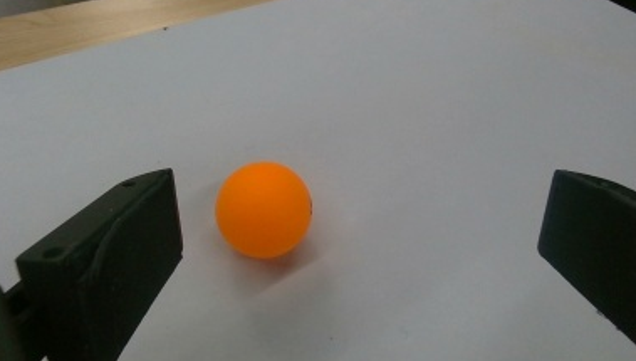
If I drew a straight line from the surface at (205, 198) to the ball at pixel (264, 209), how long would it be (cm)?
Roughly 5.2 centimeters
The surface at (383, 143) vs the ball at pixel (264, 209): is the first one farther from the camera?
Yes
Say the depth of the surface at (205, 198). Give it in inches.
Roughly 7.1 inches
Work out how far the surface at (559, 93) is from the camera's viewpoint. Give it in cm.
Roughly 26.3 centimeters
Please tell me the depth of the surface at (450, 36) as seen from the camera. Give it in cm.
Roughly 29.5 centimeters
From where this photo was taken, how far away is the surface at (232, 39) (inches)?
Roughly 10.4 inches
